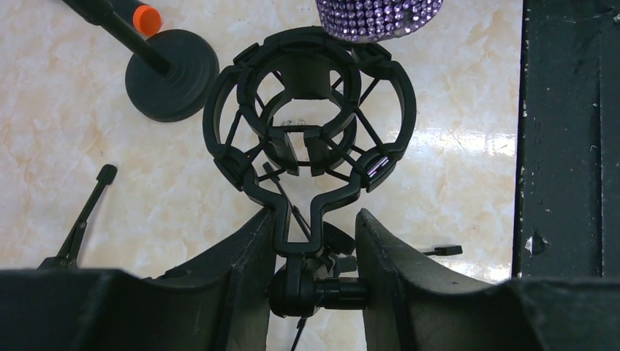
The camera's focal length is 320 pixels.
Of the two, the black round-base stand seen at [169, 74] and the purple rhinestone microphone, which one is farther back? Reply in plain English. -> Of the two, the black round-base stand seen at [169, 74] and the purple rhinestone microphone, the farther is the black round-base stand.
